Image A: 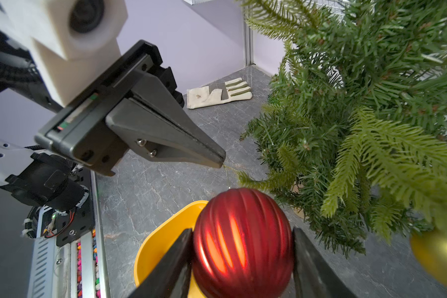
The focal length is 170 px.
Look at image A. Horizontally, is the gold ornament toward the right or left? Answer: right
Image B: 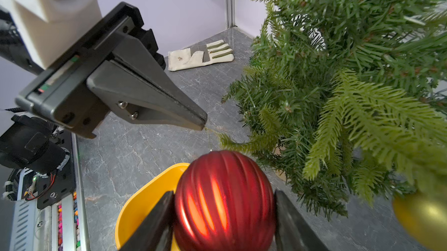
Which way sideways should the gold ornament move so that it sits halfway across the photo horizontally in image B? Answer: left
